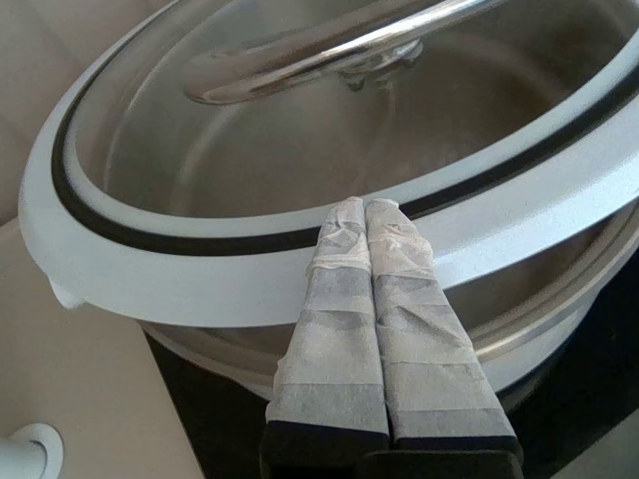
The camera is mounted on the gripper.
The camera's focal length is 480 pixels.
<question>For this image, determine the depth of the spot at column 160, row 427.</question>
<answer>32.0 centimeters</answer>
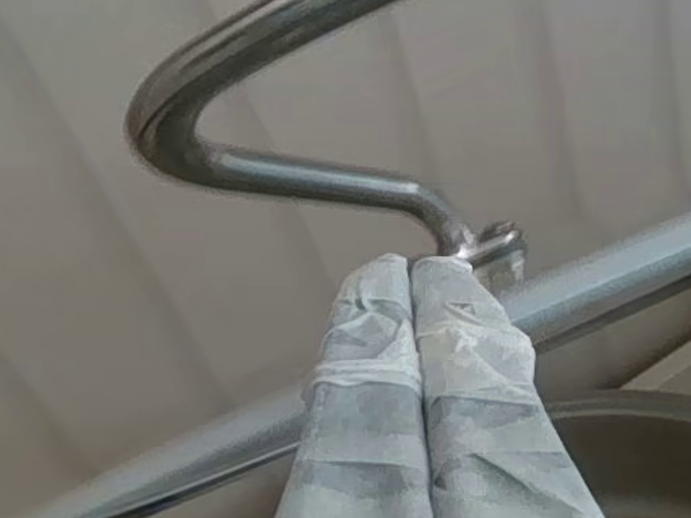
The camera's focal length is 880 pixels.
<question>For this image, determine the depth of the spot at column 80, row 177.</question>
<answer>34.3 centimeters</answer>
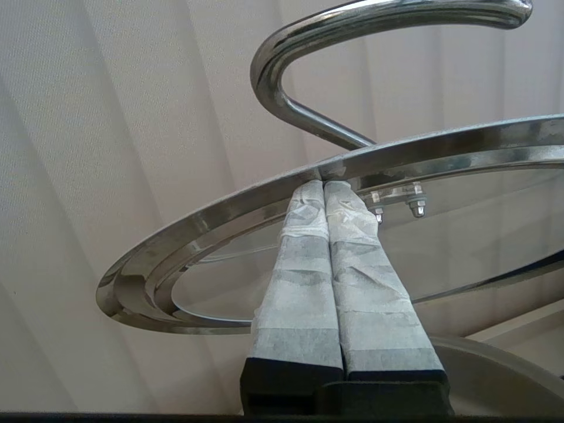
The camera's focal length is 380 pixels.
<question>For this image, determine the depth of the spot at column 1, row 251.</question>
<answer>30.8 centimeters</answer>
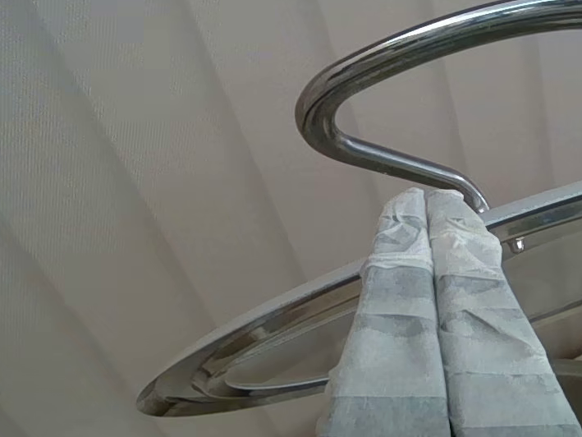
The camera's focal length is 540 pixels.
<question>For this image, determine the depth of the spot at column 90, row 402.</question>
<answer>38.1 centimeters</answer>
